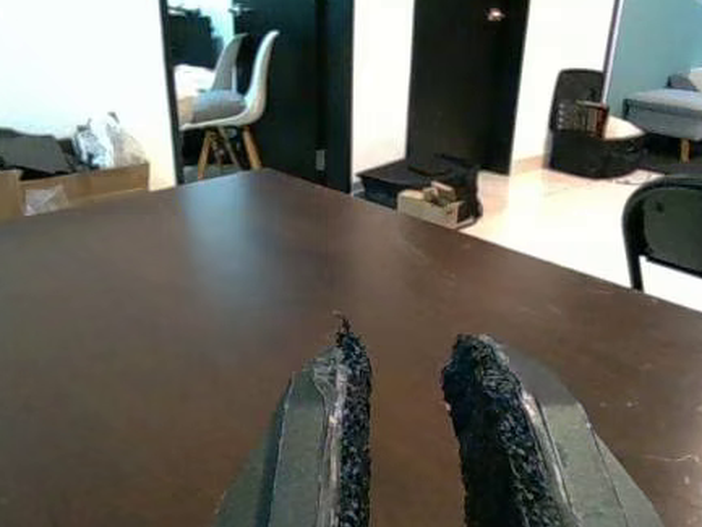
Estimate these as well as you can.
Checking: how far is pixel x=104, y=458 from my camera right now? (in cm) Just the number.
35.7
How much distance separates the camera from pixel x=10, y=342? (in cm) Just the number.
47.1
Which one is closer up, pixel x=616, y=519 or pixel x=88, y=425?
pixel x=616, y=519
